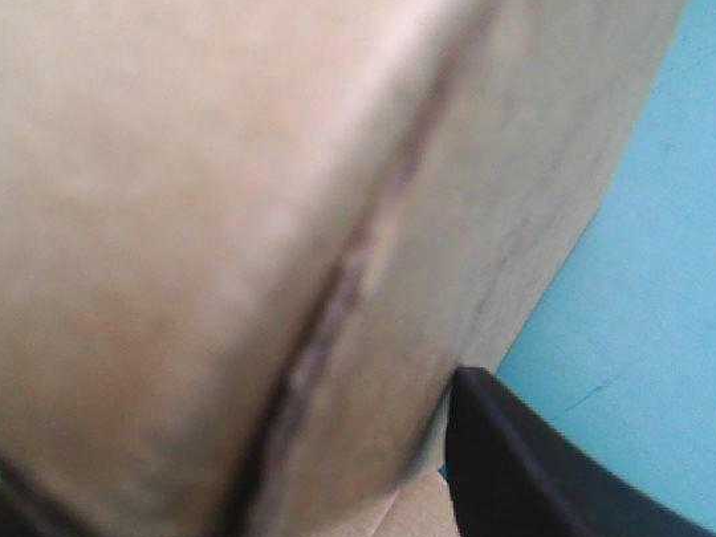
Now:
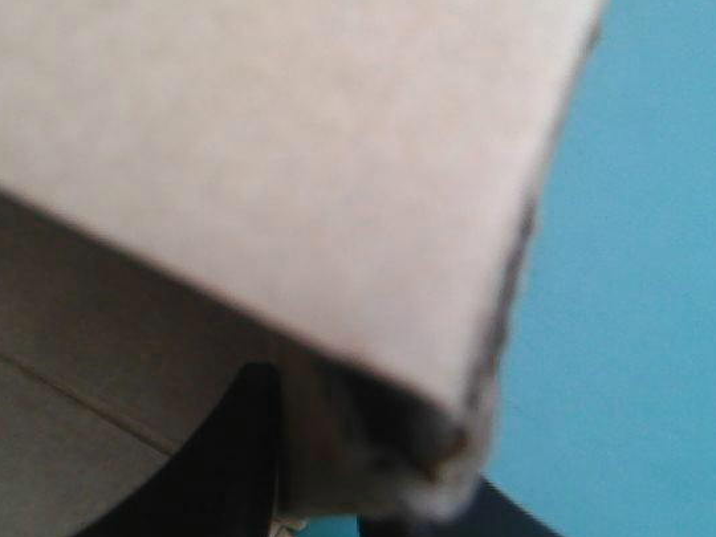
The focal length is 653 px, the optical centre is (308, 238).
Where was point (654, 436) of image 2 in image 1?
out of view
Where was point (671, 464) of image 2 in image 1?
out of view
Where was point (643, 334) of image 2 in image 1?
out of view
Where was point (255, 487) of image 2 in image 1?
on the gripper
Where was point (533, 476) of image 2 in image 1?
[611, 350]
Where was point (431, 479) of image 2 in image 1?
on the gripper
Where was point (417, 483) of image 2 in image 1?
on the gripper
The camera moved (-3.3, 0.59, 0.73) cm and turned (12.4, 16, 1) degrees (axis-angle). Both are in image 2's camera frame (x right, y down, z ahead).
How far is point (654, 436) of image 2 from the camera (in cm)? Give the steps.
In image 1: out of view, so can't triangulate
Depth by eye ≈ 20.7 cm
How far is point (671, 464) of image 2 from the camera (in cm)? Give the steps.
In image 1: out of view, so can't triangulate
Depth by eye ≈ 20.4 cm
